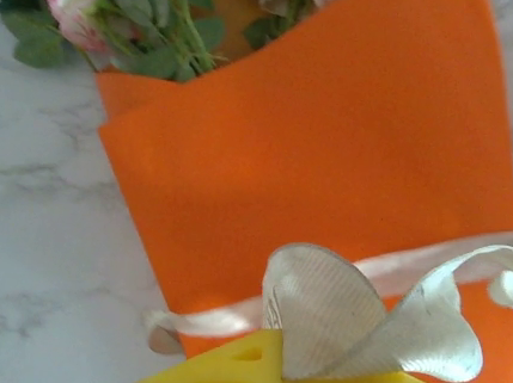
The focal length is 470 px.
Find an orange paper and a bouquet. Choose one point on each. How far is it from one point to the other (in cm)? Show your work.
Orange paper: at (355, 139), depth ≈ 30.1 cm
Bouquet: at (301, 79), depth ≈ 31.0 cm
Offset in the image plane ≈ 5.3 cm
Depth offset = 31.0 - 30.1 = 0.9 cm
Straight-line distance = √(offset in the image plane² + depth offset²) = √(5.3² + 0.9²) = 5.4 cm
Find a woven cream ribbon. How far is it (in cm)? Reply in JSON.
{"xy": [397, 272], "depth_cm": 27.7}
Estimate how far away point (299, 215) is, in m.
0.294
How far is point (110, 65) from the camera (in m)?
0.376
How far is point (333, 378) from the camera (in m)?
0.072
